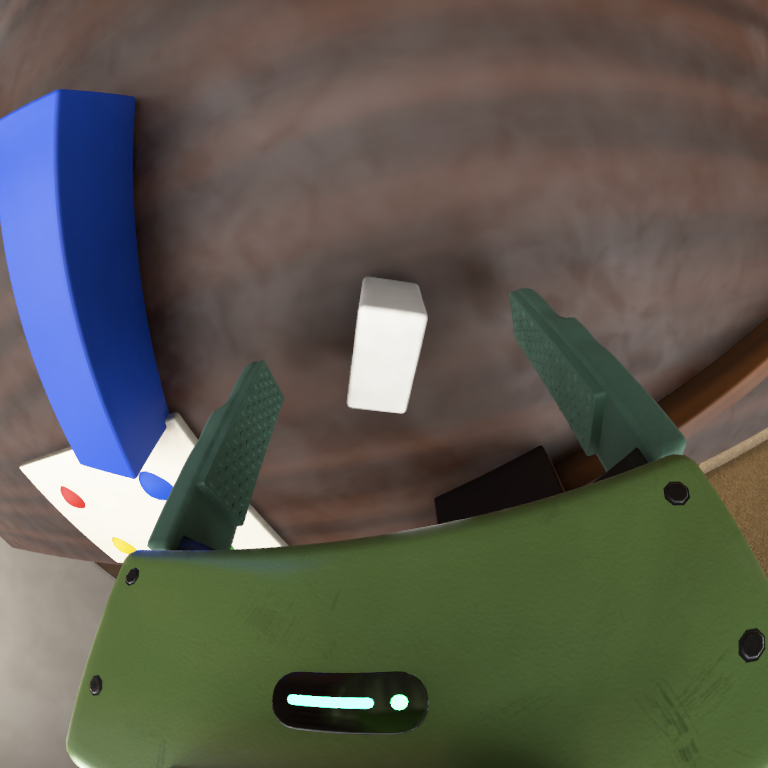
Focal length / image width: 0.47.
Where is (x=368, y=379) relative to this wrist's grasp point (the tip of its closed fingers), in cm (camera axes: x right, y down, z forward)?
(-0.7, 1.3, -1.2)

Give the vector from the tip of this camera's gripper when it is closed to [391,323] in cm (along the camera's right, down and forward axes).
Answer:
(0.1, -0.6, -2.5)

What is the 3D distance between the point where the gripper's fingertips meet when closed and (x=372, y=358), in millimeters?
19

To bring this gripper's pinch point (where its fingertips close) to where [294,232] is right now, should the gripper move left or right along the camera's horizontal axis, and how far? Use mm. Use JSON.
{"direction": "left", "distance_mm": 39}

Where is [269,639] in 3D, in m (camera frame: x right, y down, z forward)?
(-0.015, 0.034, 0.038)

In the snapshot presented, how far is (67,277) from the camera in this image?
0.298ft

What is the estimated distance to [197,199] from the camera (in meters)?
0.12

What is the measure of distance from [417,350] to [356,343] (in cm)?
2.2

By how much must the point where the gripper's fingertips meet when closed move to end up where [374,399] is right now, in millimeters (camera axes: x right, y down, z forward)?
(-5, 21, -7)

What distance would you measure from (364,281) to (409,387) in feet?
0.15

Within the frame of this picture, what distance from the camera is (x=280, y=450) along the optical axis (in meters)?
0.20

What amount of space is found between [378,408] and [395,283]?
5.1 centimetres

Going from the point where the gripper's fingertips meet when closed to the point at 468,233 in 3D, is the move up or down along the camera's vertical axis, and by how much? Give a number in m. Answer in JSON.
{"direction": "up", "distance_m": 0.047}

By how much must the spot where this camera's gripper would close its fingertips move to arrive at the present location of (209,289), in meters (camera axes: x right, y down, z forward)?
(-0.082, -0.029, 0.002)

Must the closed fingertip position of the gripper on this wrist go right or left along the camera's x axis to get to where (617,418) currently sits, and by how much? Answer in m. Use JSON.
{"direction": "right", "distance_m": 0.052}

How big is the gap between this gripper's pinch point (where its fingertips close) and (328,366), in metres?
0.04

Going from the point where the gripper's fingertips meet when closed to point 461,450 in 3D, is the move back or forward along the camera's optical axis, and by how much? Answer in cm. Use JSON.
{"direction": "forward", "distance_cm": 6.0}

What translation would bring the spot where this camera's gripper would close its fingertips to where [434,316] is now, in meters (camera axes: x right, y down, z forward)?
(0.021, -0.016, 0.012)

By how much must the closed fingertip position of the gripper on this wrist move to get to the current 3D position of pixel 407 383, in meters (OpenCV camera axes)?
(0.007, 0.015, -0.011)

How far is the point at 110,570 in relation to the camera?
2188mm
